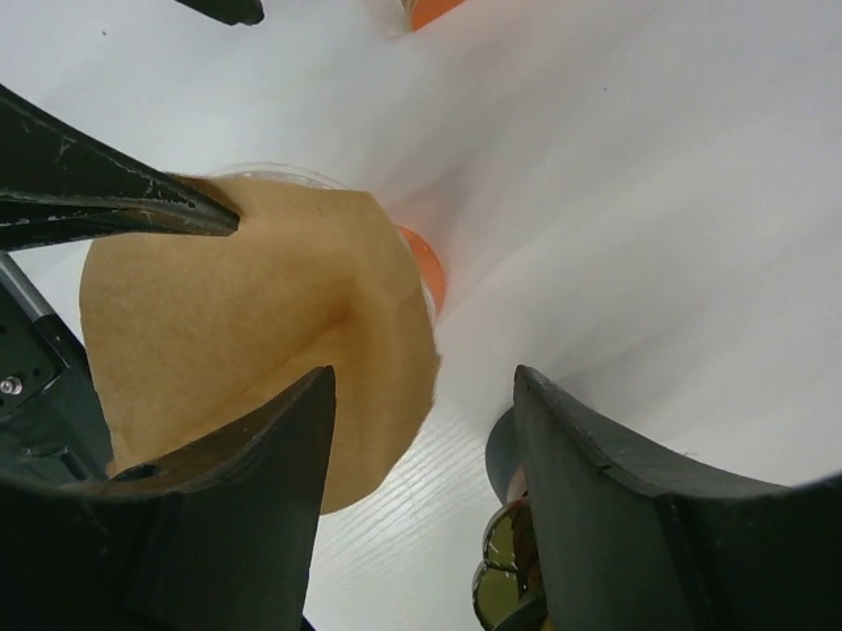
<question>Along the gripper's pointing direction, would the filter at [250, 342] lie beyond a 0.01 m advance? True or false?</question>
<answer>true</answer>
<question>Lateral shift needed to align the end effector with the filter at [250, 342]?</question>
<answer>0.057 m left</answer>
